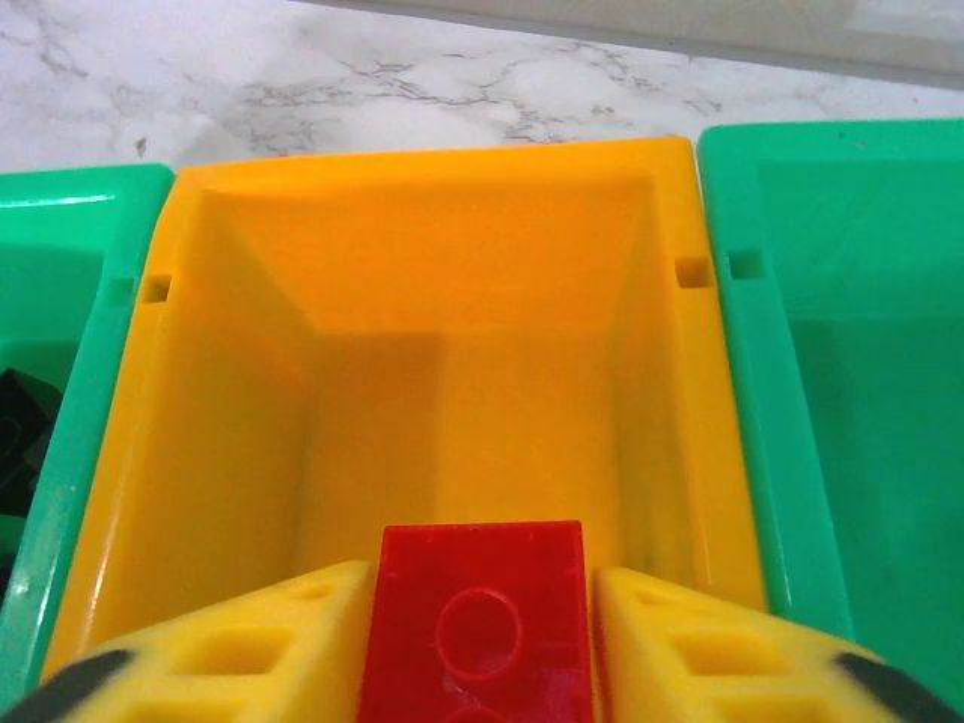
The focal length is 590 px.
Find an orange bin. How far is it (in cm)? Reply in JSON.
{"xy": [377, 342], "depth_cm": 19.9}
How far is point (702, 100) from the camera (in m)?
0.231
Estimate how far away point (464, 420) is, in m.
0.189
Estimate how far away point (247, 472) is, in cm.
15.1
